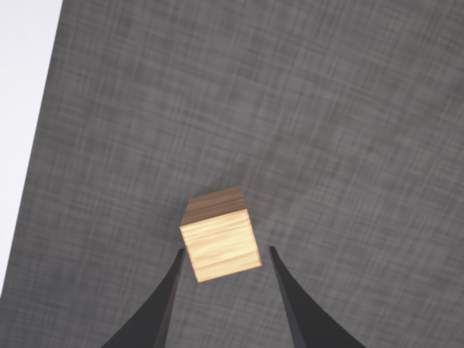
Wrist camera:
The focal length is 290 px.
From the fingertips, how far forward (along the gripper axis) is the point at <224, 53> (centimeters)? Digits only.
6.3

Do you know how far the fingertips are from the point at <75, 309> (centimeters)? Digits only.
15.8

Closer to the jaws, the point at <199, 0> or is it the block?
block

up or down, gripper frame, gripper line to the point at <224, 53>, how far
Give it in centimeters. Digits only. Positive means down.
-11.9

